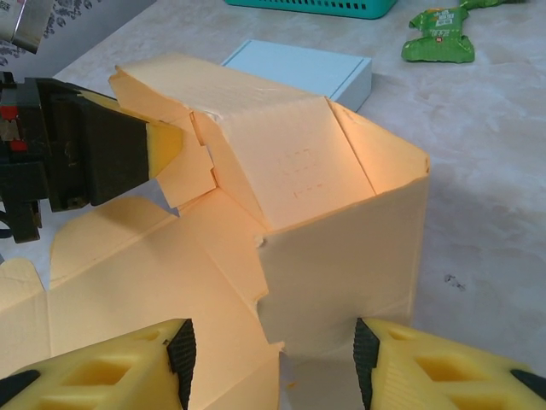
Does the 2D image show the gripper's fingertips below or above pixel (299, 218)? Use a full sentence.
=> The gripper's fingertips appear below pixel (299, 218) in the 2D image.
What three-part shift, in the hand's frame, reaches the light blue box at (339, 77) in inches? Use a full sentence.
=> In the end effector's own frame, reaching the light blue box at (339, 77) takes a move of 2.4 inches to the right, 1.9 inches up and 10.0 inches forward.
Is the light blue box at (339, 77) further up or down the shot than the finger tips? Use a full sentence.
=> The light blue box at (339, 77) is further up in the shot.
